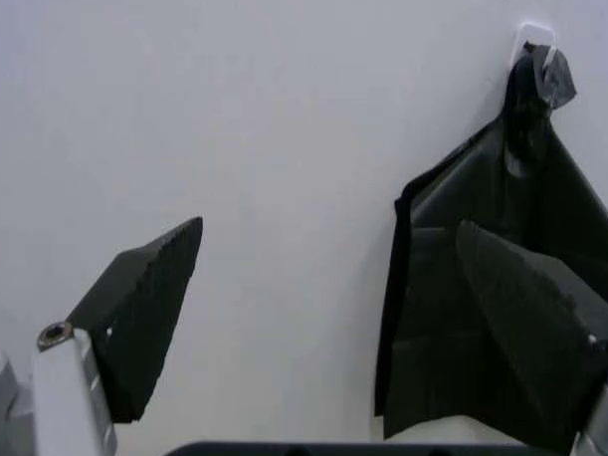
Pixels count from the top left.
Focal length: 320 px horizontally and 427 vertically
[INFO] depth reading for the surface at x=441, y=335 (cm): 46.3
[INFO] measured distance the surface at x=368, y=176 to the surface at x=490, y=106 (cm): 17.9
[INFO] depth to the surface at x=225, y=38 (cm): 40.7
